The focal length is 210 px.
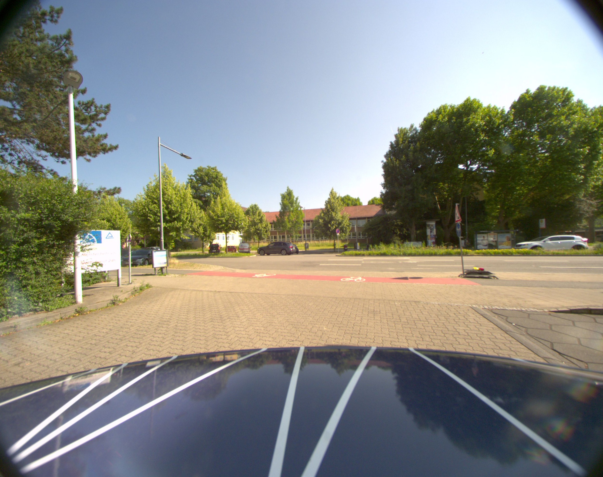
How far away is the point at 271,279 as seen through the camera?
10167mm

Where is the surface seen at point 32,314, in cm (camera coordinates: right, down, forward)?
(-571, 155, 448)

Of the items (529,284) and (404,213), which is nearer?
(529,284)

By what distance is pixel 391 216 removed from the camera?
42864 millimetres

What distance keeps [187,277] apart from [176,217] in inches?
369

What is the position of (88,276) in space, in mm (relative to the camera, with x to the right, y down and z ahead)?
(-5893, 975, 5825)

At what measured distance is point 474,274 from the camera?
27.2ft

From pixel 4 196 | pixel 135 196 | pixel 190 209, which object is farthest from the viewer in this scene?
pixel 190 209

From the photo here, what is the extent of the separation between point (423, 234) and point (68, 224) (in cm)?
3995

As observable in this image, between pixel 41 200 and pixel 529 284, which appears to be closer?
pixel 41 200

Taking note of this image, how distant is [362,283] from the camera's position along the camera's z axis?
8382 mm

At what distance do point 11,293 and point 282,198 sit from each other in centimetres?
4735

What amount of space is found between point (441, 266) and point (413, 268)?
1.83 meters

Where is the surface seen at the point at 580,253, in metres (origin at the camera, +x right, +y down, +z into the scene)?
(20.75, 0.92, 15.80)

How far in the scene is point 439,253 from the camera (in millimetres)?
18637

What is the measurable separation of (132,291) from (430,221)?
36.3 m

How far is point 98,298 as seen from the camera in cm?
616

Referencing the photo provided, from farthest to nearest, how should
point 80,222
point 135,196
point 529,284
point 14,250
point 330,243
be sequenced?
point 330,243, point 135,196, point 529,284, point 80,222, point 14,250

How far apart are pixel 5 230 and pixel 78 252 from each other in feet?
5.00

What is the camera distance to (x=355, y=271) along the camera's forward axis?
41.1 feet

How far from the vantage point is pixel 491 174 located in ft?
101

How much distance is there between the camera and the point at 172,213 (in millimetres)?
17705

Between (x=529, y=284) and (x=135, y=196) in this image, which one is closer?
(x=529, y=284)
